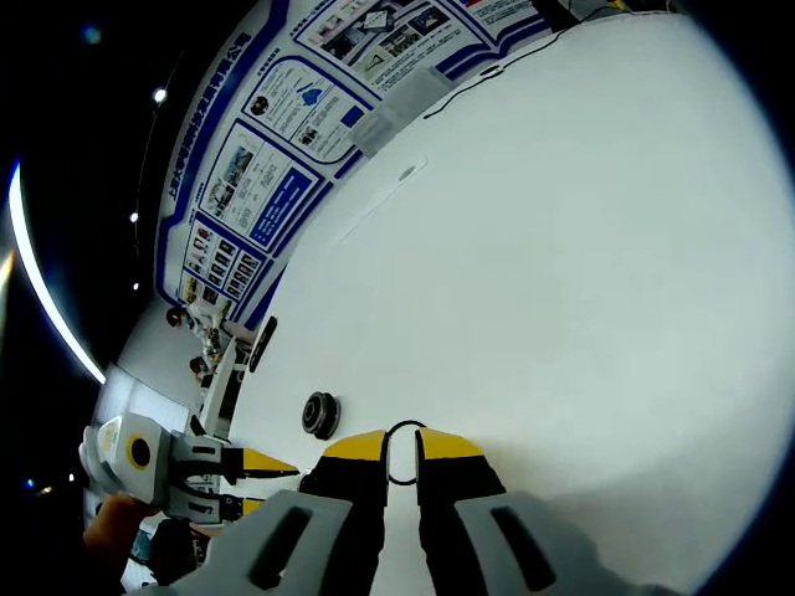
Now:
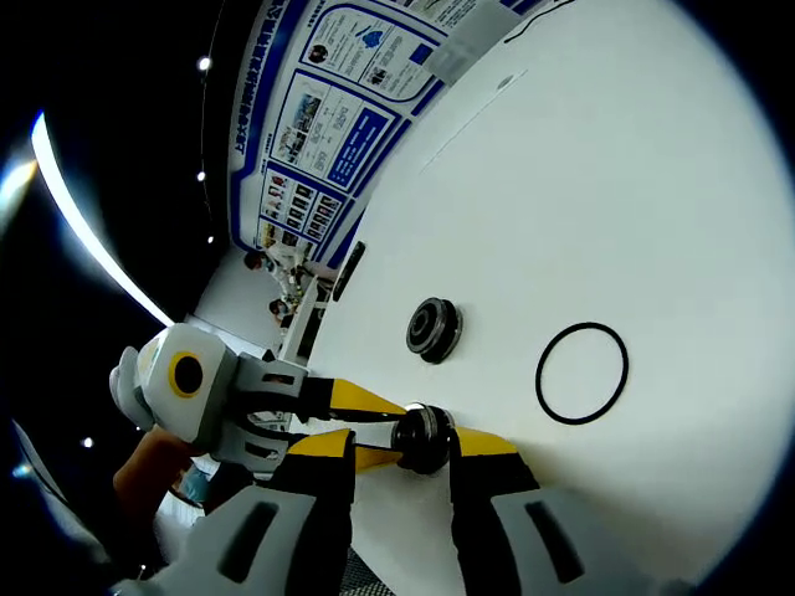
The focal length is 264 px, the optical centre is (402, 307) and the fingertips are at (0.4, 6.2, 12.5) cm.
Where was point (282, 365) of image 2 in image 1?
[204, 439]
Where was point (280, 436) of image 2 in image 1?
[211, 496]
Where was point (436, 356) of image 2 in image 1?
[323, 435]
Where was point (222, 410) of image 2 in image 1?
[167, 477]
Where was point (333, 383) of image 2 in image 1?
[243, 451]
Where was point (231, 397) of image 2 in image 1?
[171, 467]
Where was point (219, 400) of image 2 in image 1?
[163, 470]
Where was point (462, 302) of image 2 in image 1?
[340, 394]
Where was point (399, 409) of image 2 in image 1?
[293, 467]
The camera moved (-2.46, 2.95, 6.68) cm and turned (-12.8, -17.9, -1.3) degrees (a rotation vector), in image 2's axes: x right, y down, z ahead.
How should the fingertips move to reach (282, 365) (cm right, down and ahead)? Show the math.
In image 1: (204, 439)
Lens distortion: too large to triangulate
Estimated depth: about 16.6 cm
Right of the camera: about -8.3 cm
Down from the camera: about 4.0 cm
Offset = (right, down, depth) - fingertips = (-8.3, 4.0, 16.6) - (0.4, 6.2, 12.5) = (-8.7, -2.2, 4.1) cm
Between the fingers? no
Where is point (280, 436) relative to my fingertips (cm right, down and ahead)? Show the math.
In image 1: (211, 496)
Lens distortion: too large to triangulate
Estimated depth: about 13.7 cm
Right of the camera: about -7.6 cm
Down from the camera: about 8.0 cm
Offset = (right, down, depth) - fingertips = (-7.6, 8.0, 13.7) - (0.4, 6.2, 12.5) = (-8.0, 1.8, 1.2) cm
Between the fingers? no
